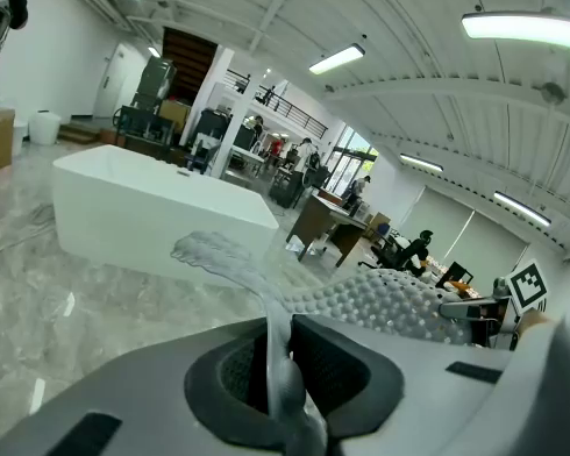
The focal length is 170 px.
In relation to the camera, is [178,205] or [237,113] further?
[237,113]

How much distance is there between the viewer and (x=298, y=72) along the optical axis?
3.111 metres

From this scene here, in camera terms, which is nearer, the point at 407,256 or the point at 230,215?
the point at 230,215

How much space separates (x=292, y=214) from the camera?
400.0 cm

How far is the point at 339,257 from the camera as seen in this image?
9.541 feet

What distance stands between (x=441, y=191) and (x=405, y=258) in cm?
372.4

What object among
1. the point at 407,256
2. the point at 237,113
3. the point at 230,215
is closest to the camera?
the point at 230,215

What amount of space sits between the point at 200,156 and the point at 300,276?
2.763 meters

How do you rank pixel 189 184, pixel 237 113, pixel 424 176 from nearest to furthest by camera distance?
pixel 189 184 < pixel 237 113 < pixel 424 176

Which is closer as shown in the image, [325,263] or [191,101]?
[325,263]

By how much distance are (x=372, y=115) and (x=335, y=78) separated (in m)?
1.308

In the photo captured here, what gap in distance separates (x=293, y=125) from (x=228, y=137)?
3149 mm

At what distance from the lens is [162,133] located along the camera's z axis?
2876mm

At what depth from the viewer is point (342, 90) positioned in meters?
2.974

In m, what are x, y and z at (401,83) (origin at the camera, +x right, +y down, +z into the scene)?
(1.665, -2.087, 1.801)

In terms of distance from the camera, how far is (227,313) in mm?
1040

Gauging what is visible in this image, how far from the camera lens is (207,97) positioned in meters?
3.549

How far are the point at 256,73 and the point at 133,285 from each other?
407.1cm

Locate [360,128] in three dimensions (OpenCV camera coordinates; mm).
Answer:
(2086, -2790, 4300)

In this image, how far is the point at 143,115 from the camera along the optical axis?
7.740 feet

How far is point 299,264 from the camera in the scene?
2.074 meters

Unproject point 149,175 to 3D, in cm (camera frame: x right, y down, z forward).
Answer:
(-88.0, -34.6, 95.3)

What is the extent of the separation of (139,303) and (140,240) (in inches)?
14.31
